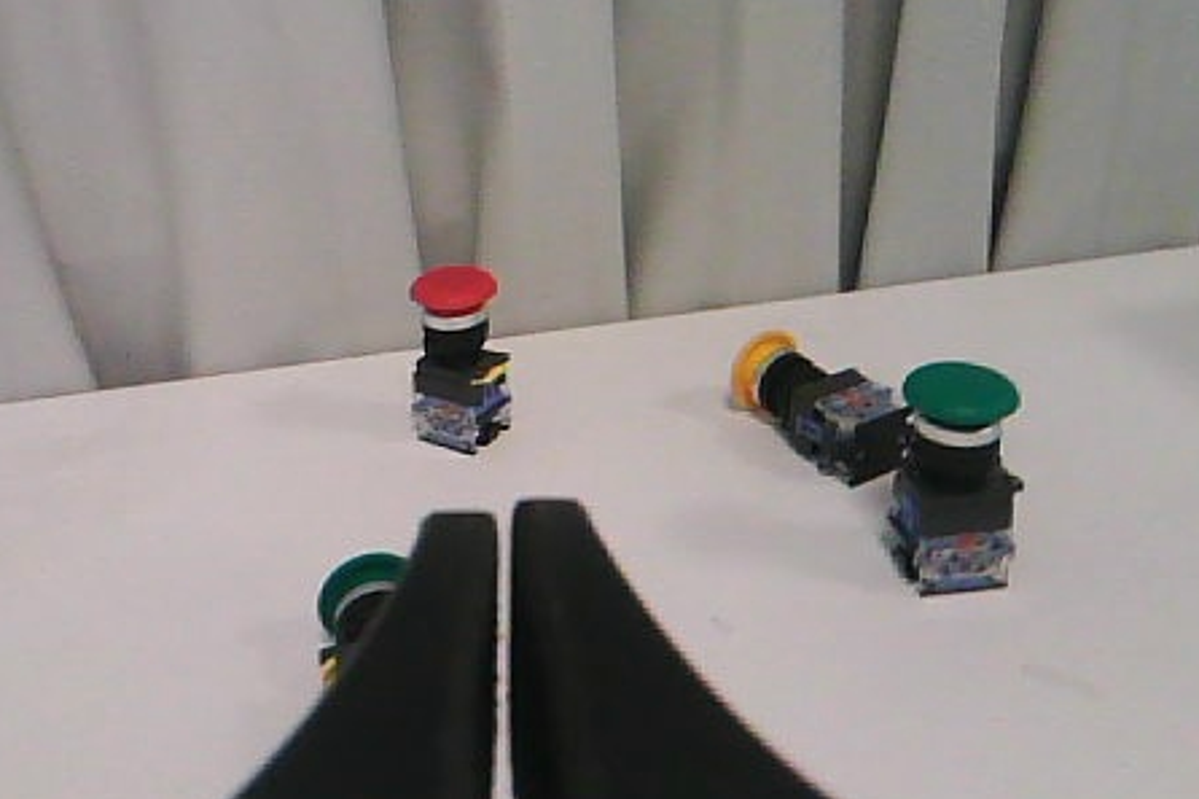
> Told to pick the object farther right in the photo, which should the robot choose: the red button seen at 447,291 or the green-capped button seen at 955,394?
the green-capped button
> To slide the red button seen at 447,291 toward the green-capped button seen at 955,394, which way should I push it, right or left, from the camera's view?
right
